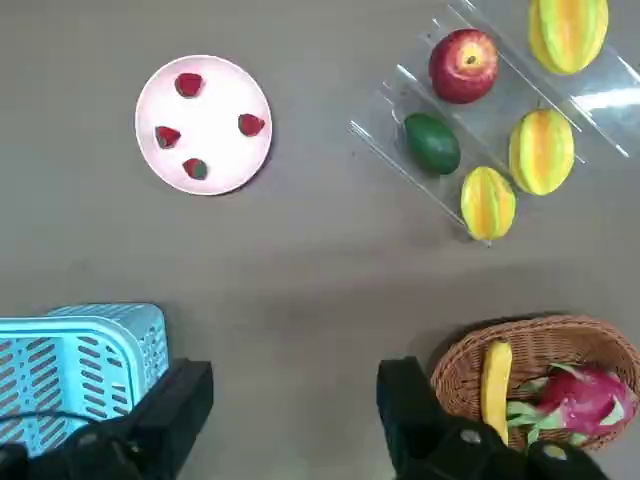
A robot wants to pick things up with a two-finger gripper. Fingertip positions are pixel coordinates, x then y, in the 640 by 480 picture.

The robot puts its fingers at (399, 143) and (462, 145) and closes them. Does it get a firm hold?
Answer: Yes

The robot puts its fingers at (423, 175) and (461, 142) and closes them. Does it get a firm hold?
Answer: Yes

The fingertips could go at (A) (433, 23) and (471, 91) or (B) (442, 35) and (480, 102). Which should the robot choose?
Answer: B

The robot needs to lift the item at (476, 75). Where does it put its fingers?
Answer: [[439, 37], [479, 102]]

